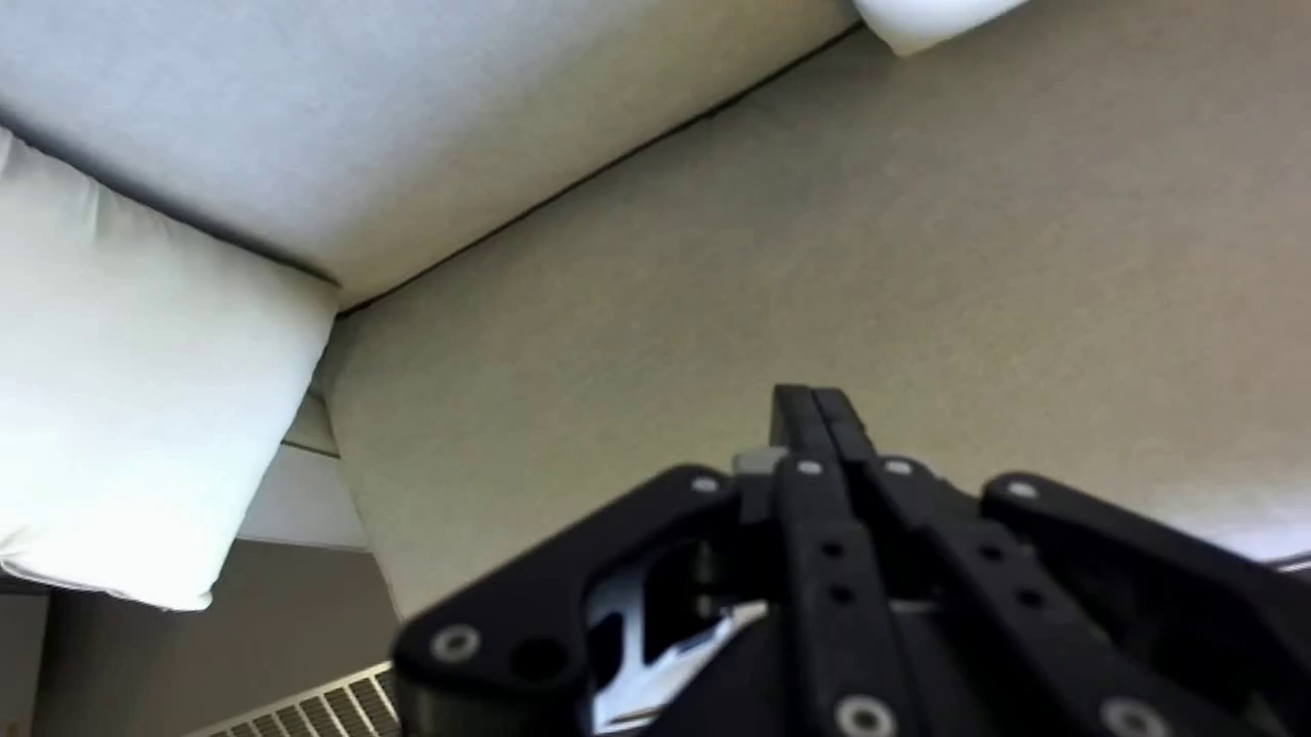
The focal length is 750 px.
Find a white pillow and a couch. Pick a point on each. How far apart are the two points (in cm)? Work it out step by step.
White pillow: at (166, 331), depth ≈ 48.2 cm
Couch: at (648, 206), depth ≈ 60.2 cm
Gap in the image plane ≈ 32.5 cm
Depth gap = 60.2 - 48.2 = 12.0 cm
Total distance = sqrt(gap in the image plane^2 + depth gap^2) = sqrt(32.5^2 + 12.0^2) = 34.6 cm
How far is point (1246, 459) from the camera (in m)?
0.46
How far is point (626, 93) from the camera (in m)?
0.54
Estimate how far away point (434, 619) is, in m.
0.09
